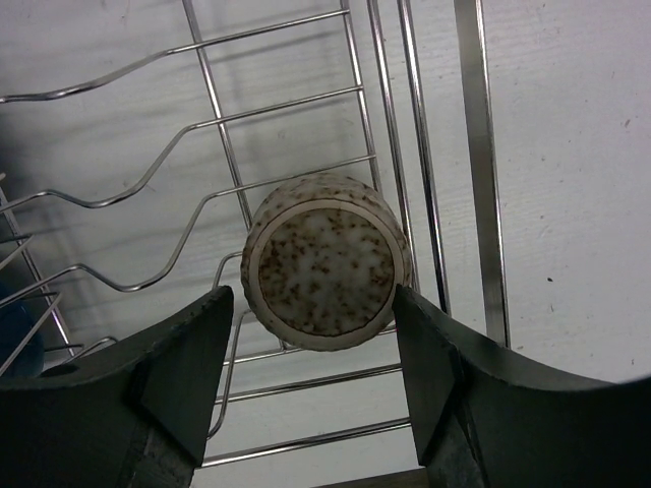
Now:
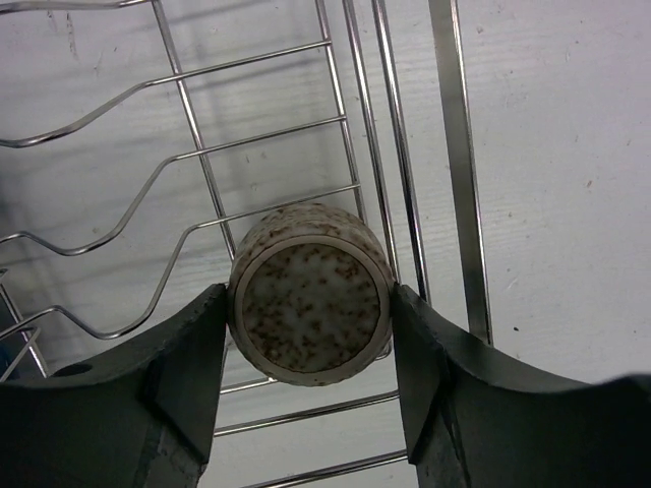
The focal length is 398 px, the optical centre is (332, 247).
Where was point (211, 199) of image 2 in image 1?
[229, 170]
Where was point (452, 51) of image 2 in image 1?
[471, 20]
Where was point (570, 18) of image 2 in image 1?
out of view
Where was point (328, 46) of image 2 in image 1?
[346, 15]
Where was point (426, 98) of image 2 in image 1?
[444, 68]
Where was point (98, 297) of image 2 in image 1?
[116, 266]
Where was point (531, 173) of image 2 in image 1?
[550, 146]
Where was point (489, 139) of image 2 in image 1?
[508, 111]
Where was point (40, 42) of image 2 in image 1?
[65, 10]
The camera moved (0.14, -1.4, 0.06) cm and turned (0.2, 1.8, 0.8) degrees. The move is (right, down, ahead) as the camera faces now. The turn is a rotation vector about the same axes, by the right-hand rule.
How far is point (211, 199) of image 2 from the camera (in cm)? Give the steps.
Same point in image 1: (229, 170)
Lens distortion: small
Without the rotation = (229, 170) rotated by (-0.2, -1.8, -0.8) degrees = (215, 172)
Disparity in y = 172 - 199 = -27 px
Pixels from centre = 172 - 247 = -75 px
Depth = (focal length * move down - pixels from centre * move ahead) / disparity = (398 * (-1.4) - (-75) * 0.06) / (-27) = (-557.2 - (-4.5)) / (-27) = -552.7 / (-27) = 20.5 cm
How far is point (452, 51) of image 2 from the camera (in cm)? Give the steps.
Same point in image 1: (471, 20)
Lens distortion: small
Without the rotation = (471, 20) rotated by (-0.2, -1.8, -0.8) degrees = (454, 22)
Disparity in y = 22 - 51 = -29 px
Pixels from centre = 22 - 247 = -225 px
Depth = (focal length * move down - pixels from centre * move ahead) / disparity = (398 * (-1.4) - (-225) * 0.06) / (-29) = (-557.2 - (-13.5)) / (-29) = -543.7 / (-29) = 18.7 cm
